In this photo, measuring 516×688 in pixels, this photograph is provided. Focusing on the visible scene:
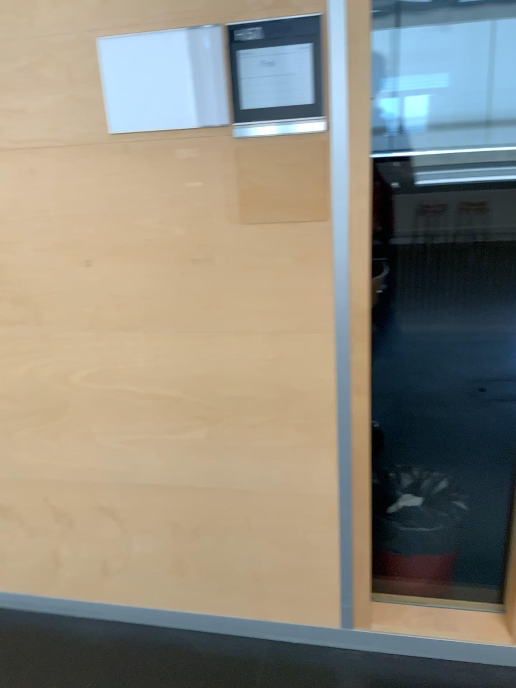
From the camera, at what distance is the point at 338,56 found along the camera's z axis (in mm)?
1271

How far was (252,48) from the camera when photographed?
1274 millimetres

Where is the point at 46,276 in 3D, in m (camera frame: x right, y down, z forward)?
(-0.57, -0.16, 1.57)

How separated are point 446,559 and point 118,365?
1.39 metres

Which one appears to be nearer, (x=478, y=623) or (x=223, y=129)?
(x=223, y=129)

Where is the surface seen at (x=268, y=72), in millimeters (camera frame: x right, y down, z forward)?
(27, -588, 1286)

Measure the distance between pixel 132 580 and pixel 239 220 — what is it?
1243 millimetres

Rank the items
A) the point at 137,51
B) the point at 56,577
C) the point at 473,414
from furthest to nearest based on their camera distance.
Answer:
the point at 473,414, the point at 56,577, the point at 137,51

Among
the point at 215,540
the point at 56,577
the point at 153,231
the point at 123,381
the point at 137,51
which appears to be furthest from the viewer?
the point at 56,577

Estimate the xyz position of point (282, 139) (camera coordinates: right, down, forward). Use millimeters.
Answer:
(59, -456, 1338)

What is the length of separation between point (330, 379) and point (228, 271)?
39 centimetres

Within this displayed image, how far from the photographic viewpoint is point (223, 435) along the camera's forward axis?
1.65 metres

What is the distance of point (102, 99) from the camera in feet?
4.51

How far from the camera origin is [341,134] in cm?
132

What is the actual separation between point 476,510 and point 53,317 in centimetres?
188

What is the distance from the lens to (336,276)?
1.43 m

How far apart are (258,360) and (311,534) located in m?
0.58

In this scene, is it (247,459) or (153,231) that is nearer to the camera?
(153,231)

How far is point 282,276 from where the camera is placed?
1458 mm

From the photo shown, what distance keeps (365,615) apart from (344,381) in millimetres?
827

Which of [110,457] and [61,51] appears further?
[110,457]

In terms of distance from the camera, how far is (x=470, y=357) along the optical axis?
13.2 feet

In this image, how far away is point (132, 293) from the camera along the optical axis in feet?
5.06
